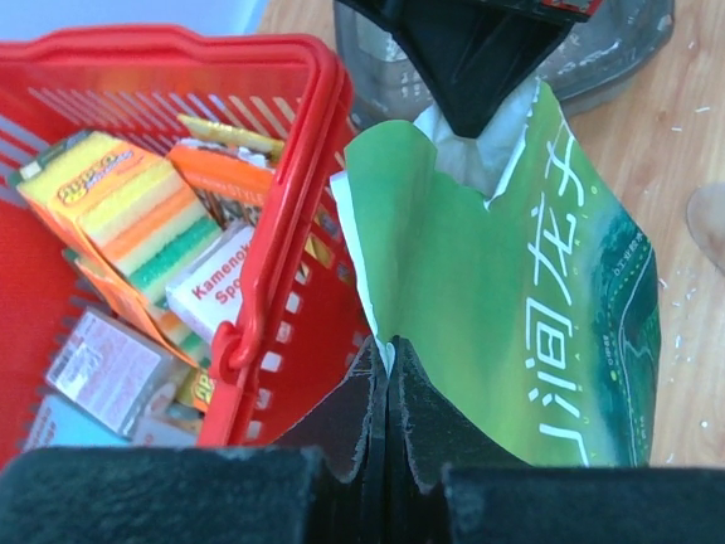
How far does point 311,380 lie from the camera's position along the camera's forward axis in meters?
0.30

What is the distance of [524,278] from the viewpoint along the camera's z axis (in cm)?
20.7

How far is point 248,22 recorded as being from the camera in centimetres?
64.7

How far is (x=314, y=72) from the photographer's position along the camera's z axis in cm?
24.4

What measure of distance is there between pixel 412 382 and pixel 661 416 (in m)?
0.32

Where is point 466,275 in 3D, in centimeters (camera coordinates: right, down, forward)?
(3.4, 0.1, 17.8)

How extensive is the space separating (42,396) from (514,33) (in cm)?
45.8

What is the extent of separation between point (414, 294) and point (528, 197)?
0.290 feet

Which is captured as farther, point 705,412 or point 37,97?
point 37,97

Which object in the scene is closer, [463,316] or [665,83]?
[463,316]

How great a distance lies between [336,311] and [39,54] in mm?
248

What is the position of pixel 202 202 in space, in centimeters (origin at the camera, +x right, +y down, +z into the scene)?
(-11.3, -4.9, 39.3)

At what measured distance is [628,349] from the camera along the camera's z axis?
0.859 feet

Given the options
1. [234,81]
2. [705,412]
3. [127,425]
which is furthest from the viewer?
[127,425]

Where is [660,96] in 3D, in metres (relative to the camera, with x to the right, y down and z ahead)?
(0.235, -0.138, 0.417)

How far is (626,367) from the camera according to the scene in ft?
0.84

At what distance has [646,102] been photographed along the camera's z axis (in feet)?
1.38

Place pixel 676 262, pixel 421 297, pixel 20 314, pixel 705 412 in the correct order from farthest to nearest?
pixel 20 314 > pixel 676 262 > pixel 705 412 > pixel 421 297

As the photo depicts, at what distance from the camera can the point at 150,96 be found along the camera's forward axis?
34.6 centimetres

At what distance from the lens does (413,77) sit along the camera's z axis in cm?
43.5

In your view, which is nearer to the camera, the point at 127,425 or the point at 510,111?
the point at 510,111

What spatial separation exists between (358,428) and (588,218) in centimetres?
20.2

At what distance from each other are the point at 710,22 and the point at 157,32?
1.335 feet
